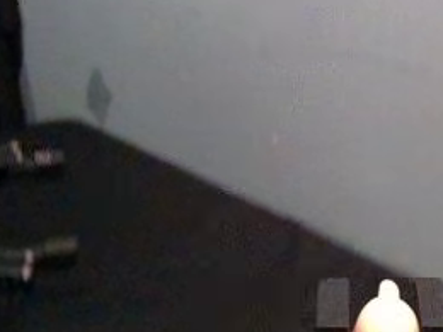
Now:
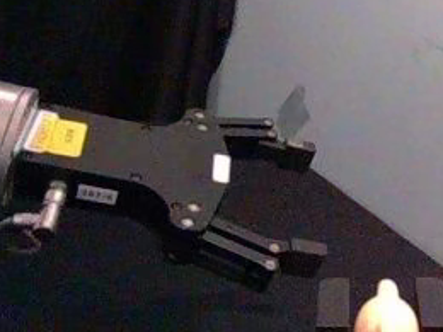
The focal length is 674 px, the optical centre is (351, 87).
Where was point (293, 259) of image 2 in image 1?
[46, 261]
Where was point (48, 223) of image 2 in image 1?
out of view
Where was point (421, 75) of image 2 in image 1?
[187, 39]
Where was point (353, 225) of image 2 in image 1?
[165, 185]
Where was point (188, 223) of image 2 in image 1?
out of view
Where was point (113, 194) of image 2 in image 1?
out of view
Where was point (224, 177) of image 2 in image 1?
out of view
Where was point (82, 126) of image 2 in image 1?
out of view
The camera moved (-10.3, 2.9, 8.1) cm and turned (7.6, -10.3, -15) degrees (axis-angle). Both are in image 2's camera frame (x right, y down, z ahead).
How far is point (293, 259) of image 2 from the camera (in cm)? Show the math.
In image 1: (46, 261)
Lens distortion: small
Without the rotation = (46, 261) rotated by (-7.6, 10.3, 15) degrees = (130, 276)
Parallax in x = 130 - 293 = -163 px
Pixels from centre = 130 - 351 = -221 px
Depth = (focal length · move right - pixels from centre · move ahead) / parallax = (674 · (-10.3) - (-221) · 8.1) / (-163) = (-6942.2 - (-1790.1)) / (-163) = -5152.1 / (-163) = 31.6 cm
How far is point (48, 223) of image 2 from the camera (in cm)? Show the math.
In image 1: out of view, so can't triangulate
Depth ≈ 28.4 cm
